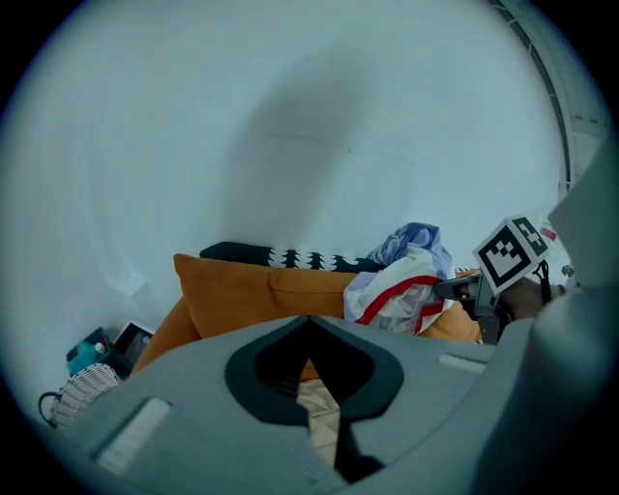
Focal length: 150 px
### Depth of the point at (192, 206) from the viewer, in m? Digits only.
0.330

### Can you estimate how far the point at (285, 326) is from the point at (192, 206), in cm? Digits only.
41.7

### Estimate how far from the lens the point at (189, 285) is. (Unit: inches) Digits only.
7.9

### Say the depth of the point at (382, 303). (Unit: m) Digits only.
0.219

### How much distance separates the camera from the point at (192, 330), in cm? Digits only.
25.5

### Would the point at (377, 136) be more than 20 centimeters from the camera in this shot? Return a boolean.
True

